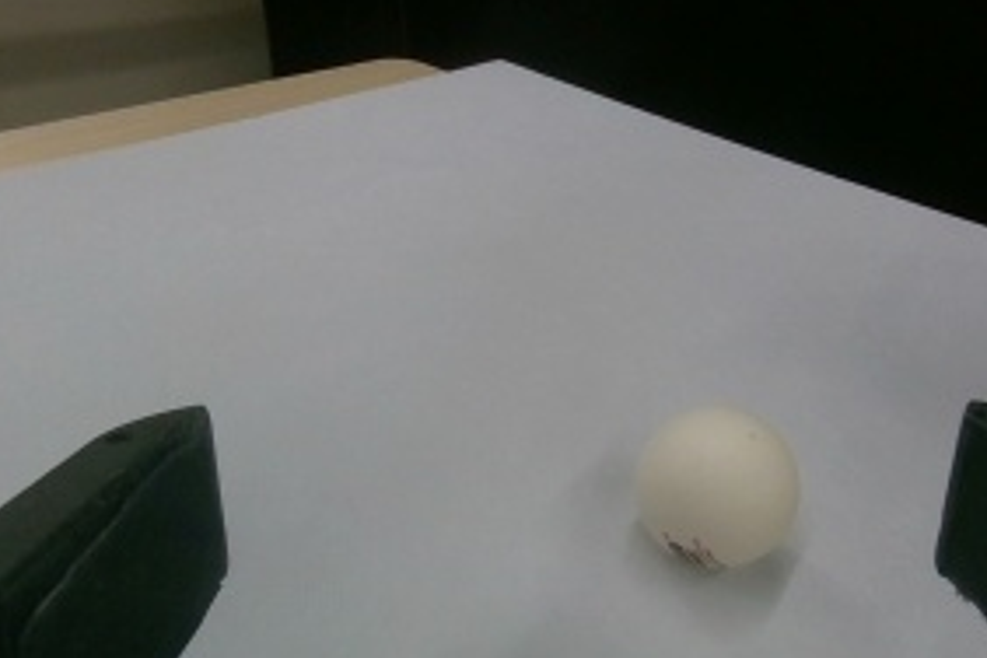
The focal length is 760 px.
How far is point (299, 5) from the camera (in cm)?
127.7
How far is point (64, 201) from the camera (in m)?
0.31
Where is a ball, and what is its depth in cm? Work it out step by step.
Pixel: (715, 488)
Edges: (717, 407), (717, 572)
Apparent size = 572 - 407 = 165 px
Physical size: about 3.9 cm
Distance from the camera = focal length * physical size / apparent size = 760 * 3.9 / 165 = 18.0 cm
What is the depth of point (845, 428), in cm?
25.0
